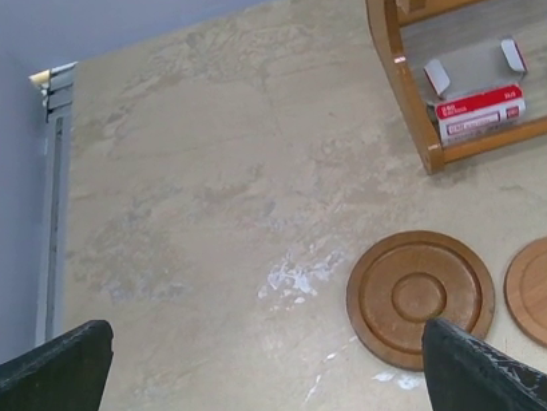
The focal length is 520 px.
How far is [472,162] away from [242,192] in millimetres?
205

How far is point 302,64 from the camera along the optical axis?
0.546m

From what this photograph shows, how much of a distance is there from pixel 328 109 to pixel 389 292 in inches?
7.87

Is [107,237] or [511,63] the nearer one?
[511,63]

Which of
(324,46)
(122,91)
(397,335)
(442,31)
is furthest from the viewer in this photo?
(122,91)

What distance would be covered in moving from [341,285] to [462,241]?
10.2 cm

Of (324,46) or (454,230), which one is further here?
(324,46)

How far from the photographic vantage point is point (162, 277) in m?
0.464

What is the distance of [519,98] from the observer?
0.411 metres

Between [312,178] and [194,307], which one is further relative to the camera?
[312,178]

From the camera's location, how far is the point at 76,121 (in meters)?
0.596

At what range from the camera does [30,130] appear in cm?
62.8

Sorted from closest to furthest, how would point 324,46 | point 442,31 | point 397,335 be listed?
point 397,335
point 442,31
point 324,46

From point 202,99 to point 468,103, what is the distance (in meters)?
0.272

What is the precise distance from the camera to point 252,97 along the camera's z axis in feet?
1.779

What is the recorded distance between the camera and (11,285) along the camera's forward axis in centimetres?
51.0

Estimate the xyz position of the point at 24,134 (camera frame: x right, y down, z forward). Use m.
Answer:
(-0.286, -0.081, 0.614)

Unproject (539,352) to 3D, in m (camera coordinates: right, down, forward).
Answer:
(0.188, 0.103, 0.351)

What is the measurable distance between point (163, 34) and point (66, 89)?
135mm

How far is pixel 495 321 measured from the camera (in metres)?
0.369

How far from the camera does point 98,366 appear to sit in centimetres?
13.6

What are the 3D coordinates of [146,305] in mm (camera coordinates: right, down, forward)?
(-111, 88, 455)

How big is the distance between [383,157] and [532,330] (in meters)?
0.192
